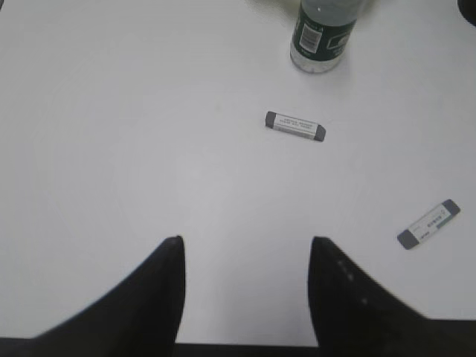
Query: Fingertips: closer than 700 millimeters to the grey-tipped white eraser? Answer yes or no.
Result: yes
